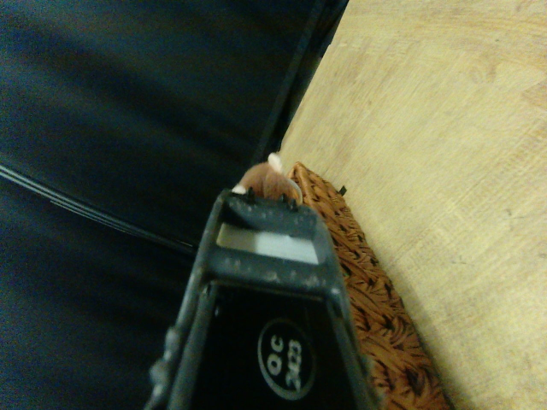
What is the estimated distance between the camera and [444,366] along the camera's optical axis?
0.544 feet

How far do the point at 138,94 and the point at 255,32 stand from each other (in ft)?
0.752

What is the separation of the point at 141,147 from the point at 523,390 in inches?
21.46

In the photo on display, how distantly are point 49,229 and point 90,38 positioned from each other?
391 millimetres

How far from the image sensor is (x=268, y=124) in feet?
1.746

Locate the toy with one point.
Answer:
(267, 178)

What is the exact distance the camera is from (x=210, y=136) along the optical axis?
0.520m

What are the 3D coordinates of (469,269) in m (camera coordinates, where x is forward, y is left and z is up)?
(0.170, -0.140, -0.051)

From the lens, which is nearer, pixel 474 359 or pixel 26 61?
pixel 474 359

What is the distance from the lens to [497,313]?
150 millimetres

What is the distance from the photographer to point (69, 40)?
1.379 feet

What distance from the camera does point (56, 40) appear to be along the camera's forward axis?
41.7 centimetres

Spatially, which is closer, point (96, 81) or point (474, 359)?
point (474, 359)

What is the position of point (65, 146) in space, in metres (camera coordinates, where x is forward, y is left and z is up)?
(0.493, 0.334, 0.077)

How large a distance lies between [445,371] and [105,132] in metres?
0.547

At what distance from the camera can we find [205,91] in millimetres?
485

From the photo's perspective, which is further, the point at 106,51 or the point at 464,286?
the point at 106,51

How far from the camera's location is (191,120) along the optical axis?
50.2 centimetres
